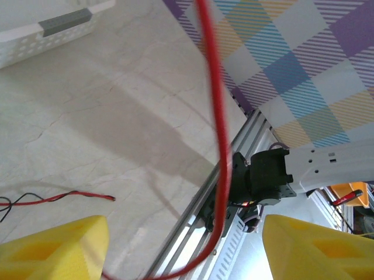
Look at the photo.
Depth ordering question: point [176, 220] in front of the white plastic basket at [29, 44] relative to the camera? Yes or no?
no
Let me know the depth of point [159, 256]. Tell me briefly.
Somewhere near 0.347 m.
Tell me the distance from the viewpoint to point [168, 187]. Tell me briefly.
Maybe 0.400 m.
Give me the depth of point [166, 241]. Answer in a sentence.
Point [166, 241] sits about 0.362 m away.
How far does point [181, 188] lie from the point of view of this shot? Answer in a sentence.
I'd estimate 0.416 m.
